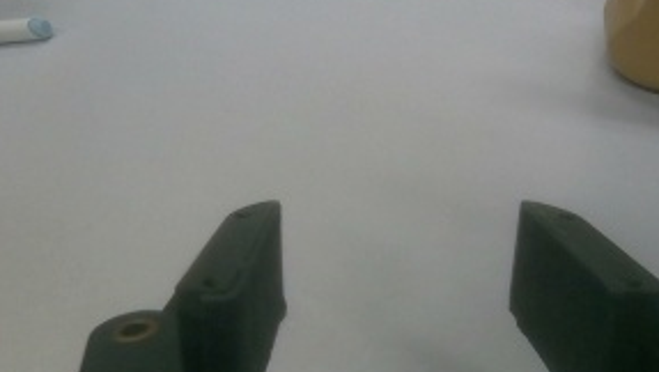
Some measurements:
Guess how far point (283, 354) is from the lens. Measure in millimetres. 147 mm
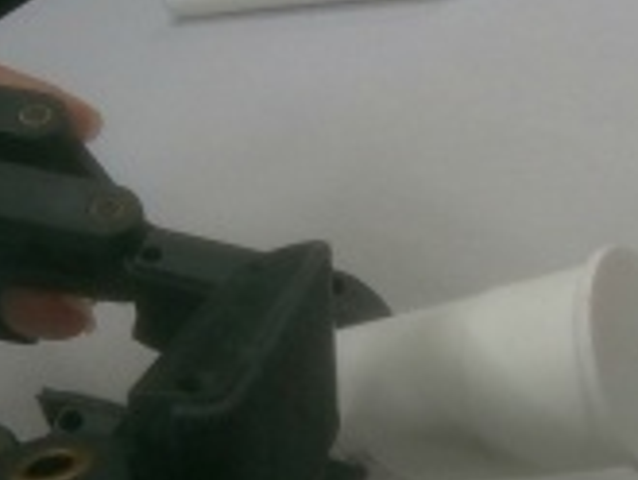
Guess how far point (168, 377) is from the lens. Measure in millimetres. 73 mm
